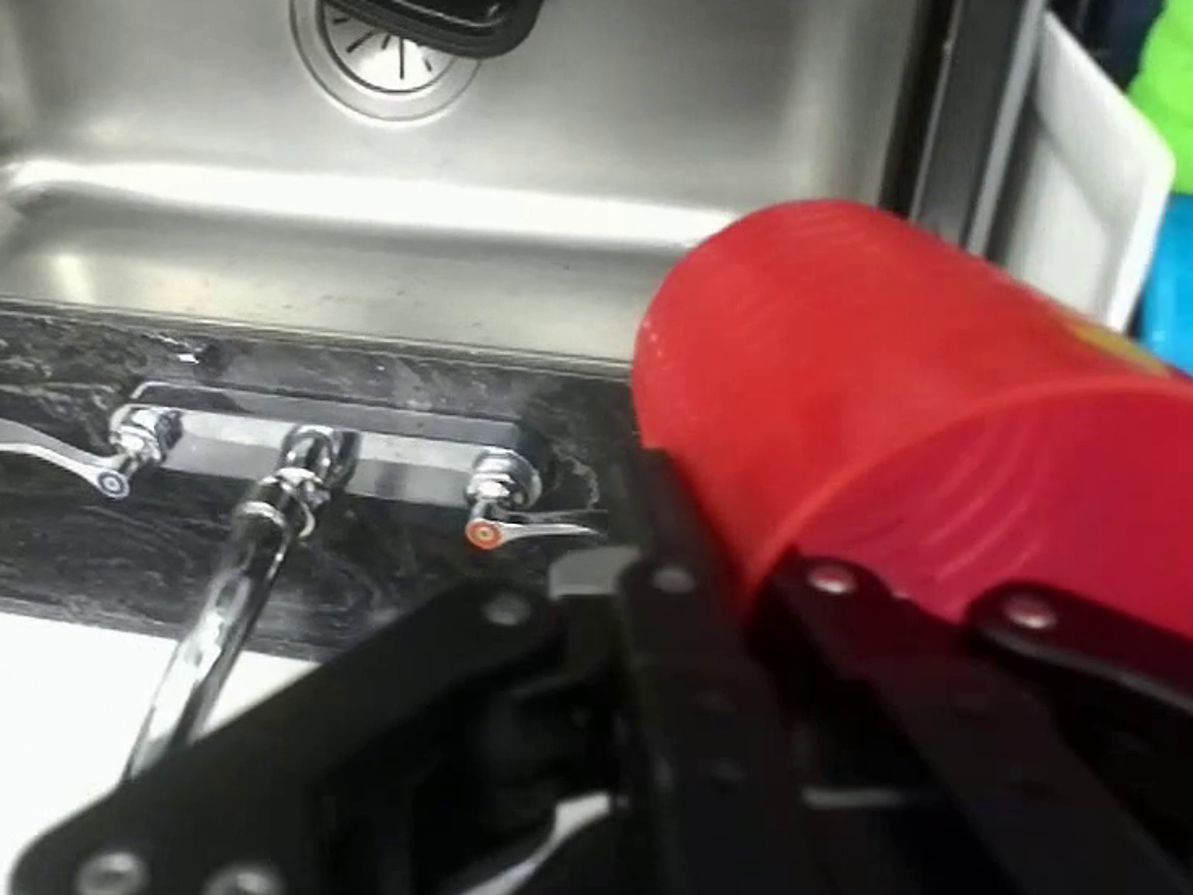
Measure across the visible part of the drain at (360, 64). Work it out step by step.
Actual size: about 10.2 cm
Endpoints: (294, 37), (452, 101)
Size in the image = sqrt((452 - 294)^2 + (101 - 37)^2) = 170 px
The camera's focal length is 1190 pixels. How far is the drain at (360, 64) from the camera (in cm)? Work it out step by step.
Depth = focal length * actual size / size in the image = 1190 * 10.2 / 170 = 71.4 cm
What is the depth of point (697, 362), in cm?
17.6
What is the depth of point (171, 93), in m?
0.750
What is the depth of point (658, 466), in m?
0.163
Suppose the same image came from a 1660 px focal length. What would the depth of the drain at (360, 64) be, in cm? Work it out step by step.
Depth = focal length * actual size / size in the image = 1660 * 10.2 / 170 = 99.6 cm
